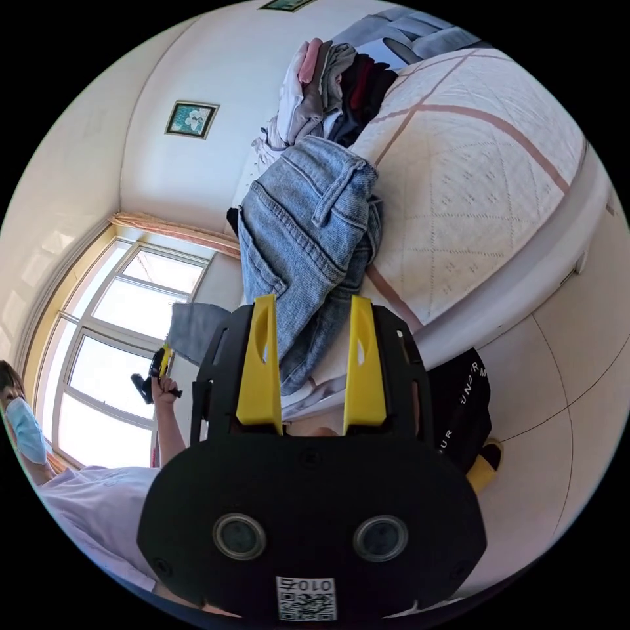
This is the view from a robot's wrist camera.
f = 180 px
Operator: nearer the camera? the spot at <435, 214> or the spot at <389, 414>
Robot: The closer one is the spot at <389, 414>.
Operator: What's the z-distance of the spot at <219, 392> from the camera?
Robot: Its depth is about 66 mm.
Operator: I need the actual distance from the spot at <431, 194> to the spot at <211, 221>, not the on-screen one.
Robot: Around 2520 mm, point to point.
